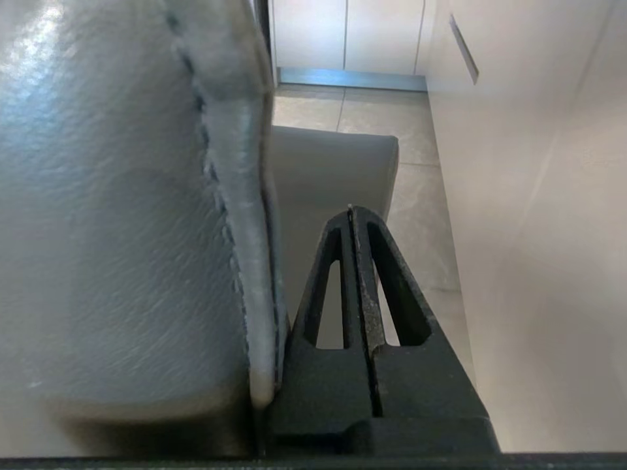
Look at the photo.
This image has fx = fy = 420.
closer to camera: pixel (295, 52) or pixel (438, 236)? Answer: Pixel (438, 236).
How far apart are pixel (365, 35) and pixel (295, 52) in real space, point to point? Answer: 0.34m.
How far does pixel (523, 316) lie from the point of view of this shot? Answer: 0.64m.
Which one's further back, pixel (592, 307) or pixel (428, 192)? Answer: Pixel (428, 192).
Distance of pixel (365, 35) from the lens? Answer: 1.93m.
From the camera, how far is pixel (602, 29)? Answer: 0.49m.
